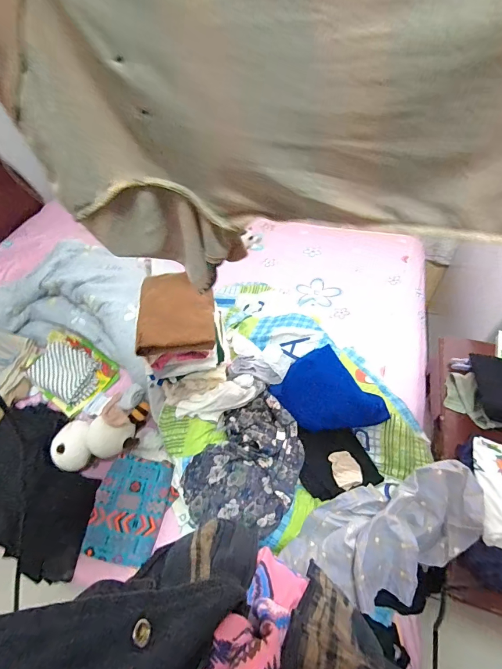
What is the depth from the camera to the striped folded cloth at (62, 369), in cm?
118.7
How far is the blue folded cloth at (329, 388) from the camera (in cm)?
94.2
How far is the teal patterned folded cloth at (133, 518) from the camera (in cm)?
89.3
